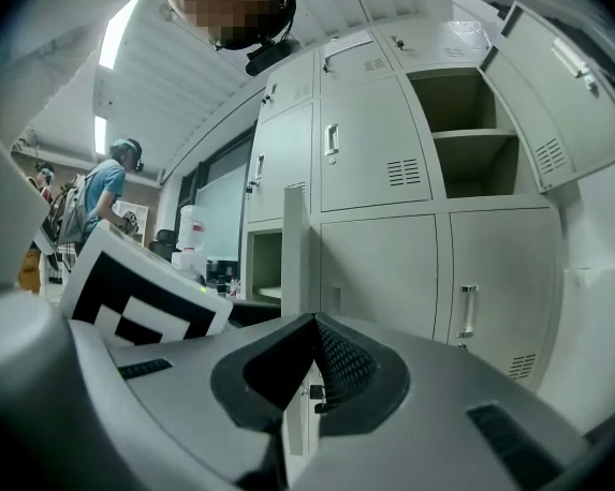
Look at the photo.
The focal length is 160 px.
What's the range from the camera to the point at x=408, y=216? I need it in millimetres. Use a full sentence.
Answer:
Seen from the camera, the point at x=408, y=216 lies at a depth of 299 mm.
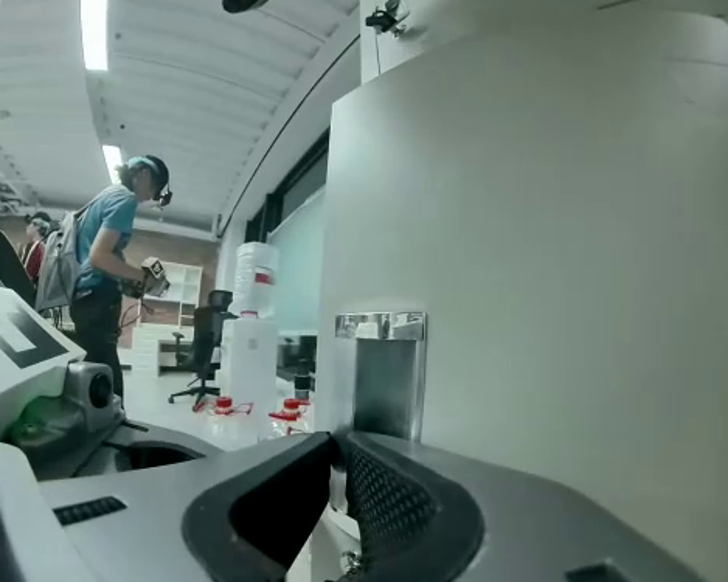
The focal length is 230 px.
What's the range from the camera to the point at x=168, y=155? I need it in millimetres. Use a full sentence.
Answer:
Seen from the camera, the point at x=168, y=155 lies at a depth of 2196 mm.
